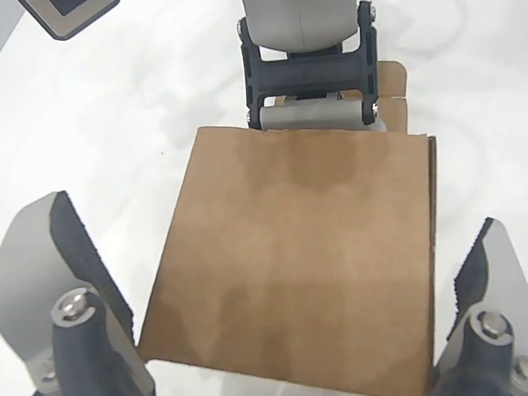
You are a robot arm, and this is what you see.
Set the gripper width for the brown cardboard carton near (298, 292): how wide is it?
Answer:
~3.1 inches
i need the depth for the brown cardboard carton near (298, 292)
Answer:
~4.0 inches
